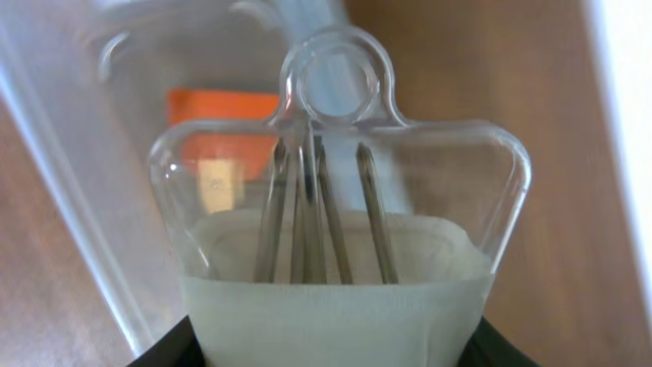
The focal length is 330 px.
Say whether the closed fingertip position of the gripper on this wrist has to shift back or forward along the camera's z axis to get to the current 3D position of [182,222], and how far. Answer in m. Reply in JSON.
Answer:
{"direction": "forward", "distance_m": 0.186}

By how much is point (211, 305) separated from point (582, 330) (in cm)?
50.6

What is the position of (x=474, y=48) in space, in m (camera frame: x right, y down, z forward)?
(0.156, -0.139, 0.340)

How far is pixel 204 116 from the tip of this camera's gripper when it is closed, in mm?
234

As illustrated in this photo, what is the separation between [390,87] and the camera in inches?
12.67

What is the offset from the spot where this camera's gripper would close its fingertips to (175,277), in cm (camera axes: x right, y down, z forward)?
(-13.0, 4.9, 19.6)

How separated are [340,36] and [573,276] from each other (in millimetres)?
387

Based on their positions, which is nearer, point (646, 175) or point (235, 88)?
point (235, 88)

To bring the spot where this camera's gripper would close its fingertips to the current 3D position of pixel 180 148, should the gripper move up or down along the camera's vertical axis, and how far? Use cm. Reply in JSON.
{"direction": "up", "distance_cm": 6.4}

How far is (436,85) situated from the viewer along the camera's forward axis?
33.3 cm

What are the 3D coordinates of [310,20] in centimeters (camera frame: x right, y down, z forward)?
(-1.2, -14.7, 30.0)

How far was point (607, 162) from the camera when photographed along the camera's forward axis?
1.286ft

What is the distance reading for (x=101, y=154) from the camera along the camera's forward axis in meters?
0.271

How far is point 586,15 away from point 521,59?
0.330 ft

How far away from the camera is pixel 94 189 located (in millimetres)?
271

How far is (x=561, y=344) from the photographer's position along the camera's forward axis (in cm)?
39.7

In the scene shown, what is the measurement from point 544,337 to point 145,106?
49.5 cm

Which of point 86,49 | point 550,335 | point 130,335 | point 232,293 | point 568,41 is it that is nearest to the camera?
point 232,293

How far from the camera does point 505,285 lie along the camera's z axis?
37.1 centimetres

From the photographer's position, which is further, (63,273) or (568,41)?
(568,41)

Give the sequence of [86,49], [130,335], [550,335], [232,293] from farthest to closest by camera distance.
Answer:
1. [550,335]
2. [130,335]
3. [86,49]
4. [232,293]

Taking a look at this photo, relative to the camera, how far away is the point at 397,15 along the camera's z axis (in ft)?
1.047

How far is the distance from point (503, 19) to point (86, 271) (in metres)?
0.466

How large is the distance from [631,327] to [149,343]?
0.565m

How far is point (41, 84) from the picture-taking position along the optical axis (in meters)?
0.258

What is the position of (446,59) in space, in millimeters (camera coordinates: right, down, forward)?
(126, -124, 334)

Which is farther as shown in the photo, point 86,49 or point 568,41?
point 568,41
